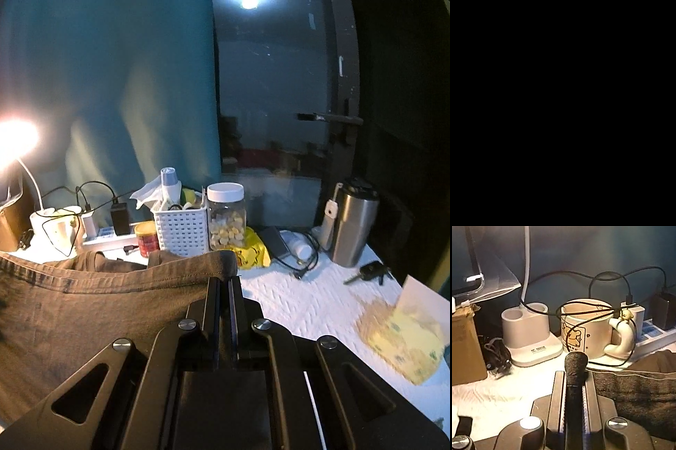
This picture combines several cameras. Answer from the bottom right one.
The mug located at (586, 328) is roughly 5.0 inches across.
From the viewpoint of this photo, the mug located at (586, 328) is 15.3 inches away.
